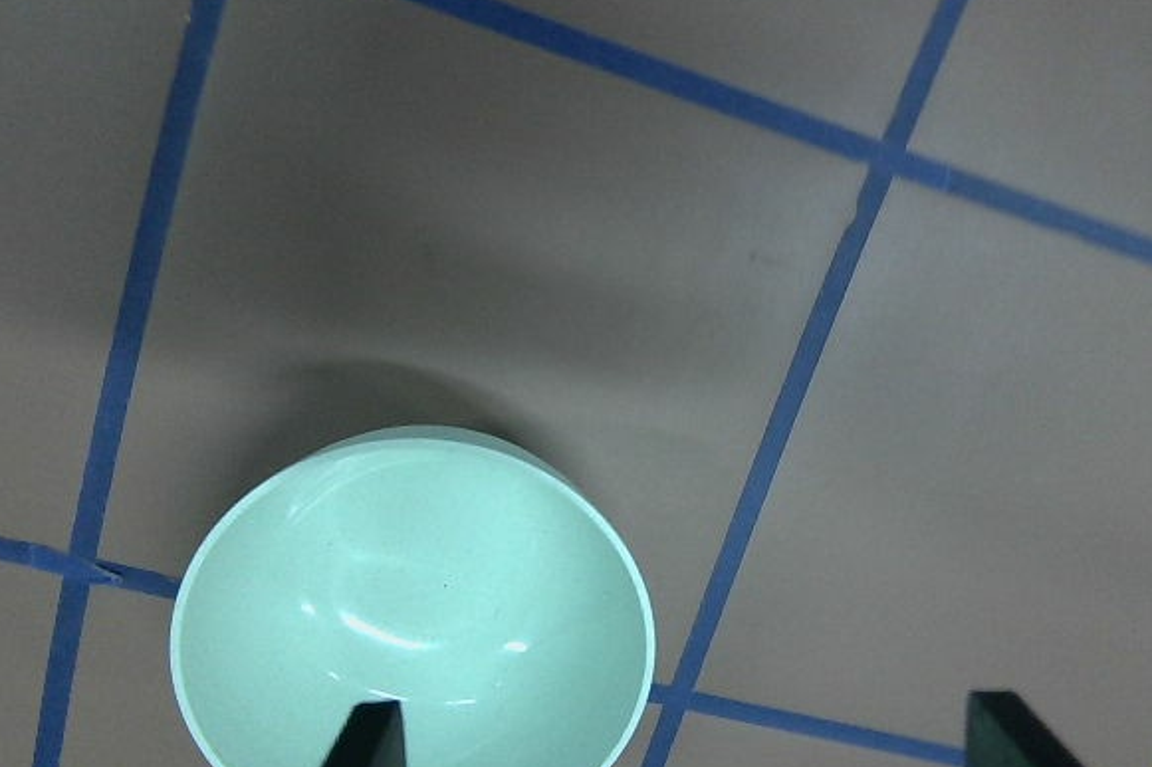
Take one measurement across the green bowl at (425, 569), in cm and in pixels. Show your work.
Actual span ≈ 14.3 cm
Edge pixels: (202, 750), (621, 541)
Span in the image = √((621 − 202)² + (750 − 541)²) = 468 px
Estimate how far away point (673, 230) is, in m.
0.321
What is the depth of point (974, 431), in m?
0.356
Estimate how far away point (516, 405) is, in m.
0.334
